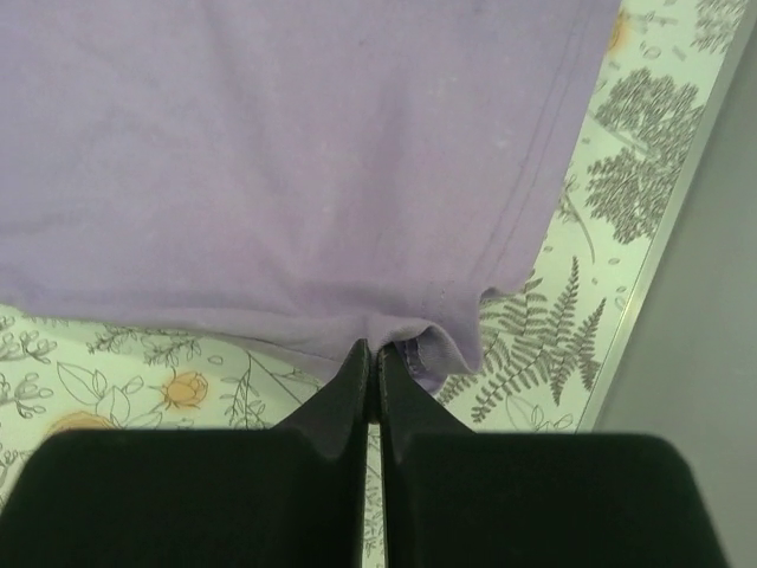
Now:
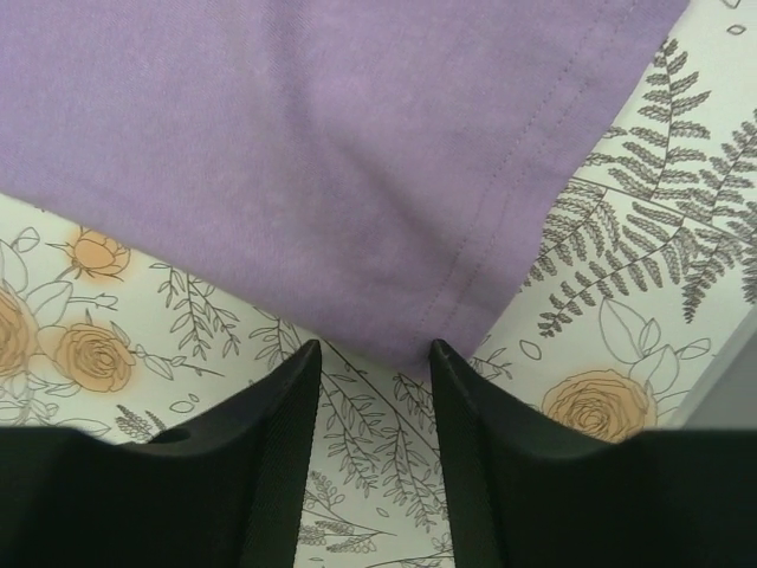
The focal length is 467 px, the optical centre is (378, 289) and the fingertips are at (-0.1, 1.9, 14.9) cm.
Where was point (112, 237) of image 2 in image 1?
[196, 376]
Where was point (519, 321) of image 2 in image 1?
[459, 413]
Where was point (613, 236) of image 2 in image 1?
[506, 357]
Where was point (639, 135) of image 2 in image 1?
[511, 301]
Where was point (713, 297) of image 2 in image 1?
[568, 389]
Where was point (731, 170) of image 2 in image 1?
[562, 317]
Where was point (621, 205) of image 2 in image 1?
[508, 339]
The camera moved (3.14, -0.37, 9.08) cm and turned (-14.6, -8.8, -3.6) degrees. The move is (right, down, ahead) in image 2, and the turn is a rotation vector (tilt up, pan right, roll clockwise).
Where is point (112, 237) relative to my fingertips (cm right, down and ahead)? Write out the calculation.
Same point in image 1: (196, 376)
Lens distortion: small
With the camera's turn undone = (196, 376) rotated by (14.6, 8.8, 3.6) degrees = (275, 246)
Disparity in x = 275 - 112 = 163 px
Pixels from centre = 275 - 378 = -103 px
Depth = (focal length · move right - pixels from centre · move ahead) / disparity = (467 · 3.14 - (-103) · 9.08) / 163 = (1466.38 - (-935.24)) / 163 = 2401.62 / 163 = 14.7 cm
Right of the camera = (x - centre x) · depth / focal length = (112 - 378) · 14.7 / 467 = -8.4 cm
Down from the camera = (y - centre y) · depth / focal length = (237 - 289) · 14.7 / 467 = -1.6 cm
From the fingertips = (right, down, depth) - fingertips = (-8.4, -1.6, 14.7) - (-0.1, 1.9, 14.9) = (-8.3, -3.5, -0.2) cm
If I closed now, would that point be between the fingertips? no
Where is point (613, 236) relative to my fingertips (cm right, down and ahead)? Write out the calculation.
Same point in image 1: (506, 357)
Lens distortion: small
With the camera's turn undone = (506, 357) rotated by (14.6, 8.8, 3.6) degrees = (585, 248)
Disparity in x = 585 - 613 = -28 px
Pixels from centre = 585 - 378 = 207 px
Depth = (focal length · move right - pixels from centre · move ahead) / disparity = (467 · 3.14 - 207 · 9.08) / (-28) = (1466.38 - 1879.56) / (-28) = -413.18 / (-28) = 14.8 cm
Right of the camera = (x - centre x) · depth / focal length = (613 - 378) · 14.8 / 467 = 7.4 cm
Down from the camera = (y - centre y) · depth / focal length = (236 - 289) · 14.8 / 467 = -1.7 cm
From the fingertips = (right, down, depth) - fingertips = (7.4, -1.7, 14.8) - (-0.1, 1.9, 14.9) = (7.5, -3.6, -0.1) cm
If I closed now, would that point be between the fingertips? no
